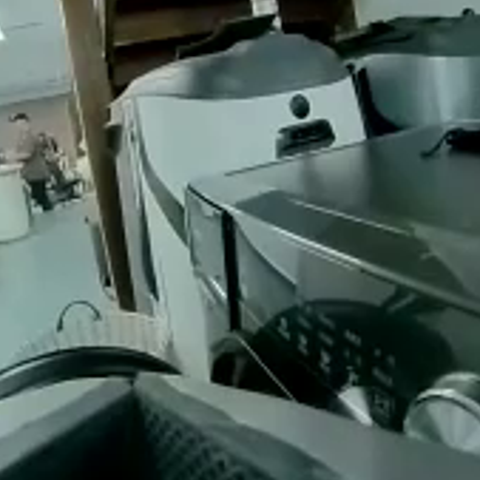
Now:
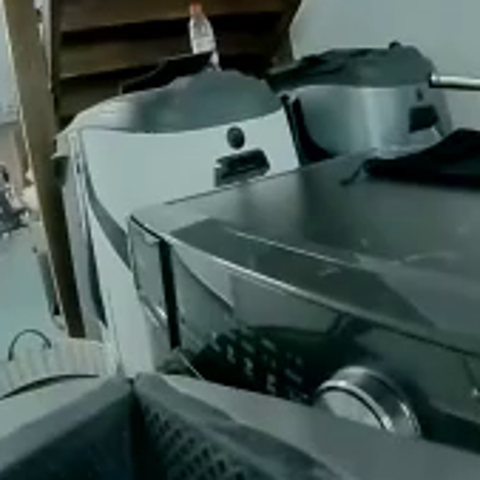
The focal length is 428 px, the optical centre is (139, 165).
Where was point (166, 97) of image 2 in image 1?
[225, 63]
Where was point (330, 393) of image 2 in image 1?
[433, 402]
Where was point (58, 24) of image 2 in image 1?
out of view
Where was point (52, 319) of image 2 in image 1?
[103, 290]
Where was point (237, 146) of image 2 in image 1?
[300, 115]
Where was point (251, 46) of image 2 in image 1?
[312, 14]
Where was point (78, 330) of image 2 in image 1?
[128, 303]
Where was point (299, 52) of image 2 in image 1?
[364, 19]
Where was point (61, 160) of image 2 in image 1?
[114, 129]
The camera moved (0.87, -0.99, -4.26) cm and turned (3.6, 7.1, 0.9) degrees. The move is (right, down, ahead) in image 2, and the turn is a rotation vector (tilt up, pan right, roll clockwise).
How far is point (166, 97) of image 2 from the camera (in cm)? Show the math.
Same point in image 1: (225, 63)
Lens distortion: small
Corrected for the turn = (225, 63) rotated by (-3.6, -7.1, -0.9) degrees = (169, 92)
Disparity in y = 92 - 97 = -5 px, too small to triangulate
Depth ≈ 95.9 cm
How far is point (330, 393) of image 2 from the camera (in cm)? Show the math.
Same point in image 1: (433, 402)
Lens distortion: too large to triangulate
Depth ≈ 20.0 cm
